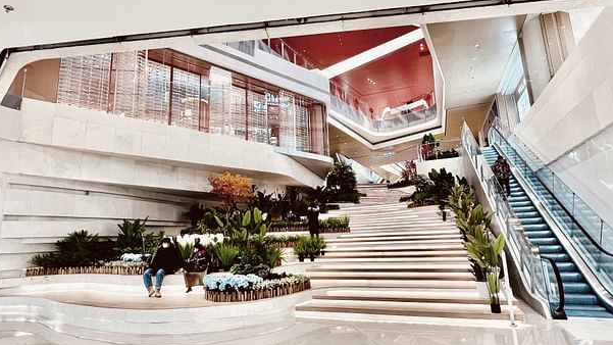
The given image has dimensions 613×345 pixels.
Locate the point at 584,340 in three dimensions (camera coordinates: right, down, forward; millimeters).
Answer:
(3406, 2053, 4163)

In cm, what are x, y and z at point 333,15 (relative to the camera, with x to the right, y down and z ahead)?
(23, -138, 302)

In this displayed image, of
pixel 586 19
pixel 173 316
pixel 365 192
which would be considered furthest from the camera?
pixel 365 192

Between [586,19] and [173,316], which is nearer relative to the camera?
[173,316]

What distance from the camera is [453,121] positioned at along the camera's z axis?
21420mm

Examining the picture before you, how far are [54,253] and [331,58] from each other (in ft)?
54.3

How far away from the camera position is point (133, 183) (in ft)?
33.3

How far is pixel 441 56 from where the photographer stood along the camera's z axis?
43.1 feet

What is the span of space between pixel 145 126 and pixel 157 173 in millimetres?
1538

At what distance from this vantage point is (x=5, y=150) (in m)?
7.92

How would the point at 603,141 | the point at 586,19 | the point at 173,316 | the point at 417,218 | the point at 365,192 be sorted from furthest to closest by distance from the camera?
the point at 365,192
the point at 417,218
the point at 586,19
the point at 603,141
the point at 173,316

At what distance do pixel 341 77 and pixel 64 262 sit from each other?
721 inches

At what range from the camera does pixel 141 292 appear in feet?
23.5

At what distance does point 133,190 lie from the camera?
10.9 meters

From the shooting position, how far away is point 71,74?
9105 mm

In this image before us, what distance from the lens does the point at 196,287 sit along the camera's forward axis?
721cm

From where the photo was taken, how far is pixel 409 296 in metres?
6.17

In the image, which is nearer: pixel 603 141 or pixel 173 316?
pixel 173 316

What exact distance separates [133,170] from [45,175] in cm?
215

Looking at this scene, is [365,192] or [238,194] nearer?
[238,194]

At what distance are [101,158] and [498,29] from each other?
13.2m

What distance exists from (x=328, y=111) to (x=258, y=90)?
17.1ft

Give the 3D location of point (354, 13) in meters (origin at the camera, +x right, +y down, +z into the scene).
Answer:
(0.42, -1.39, 2.99)
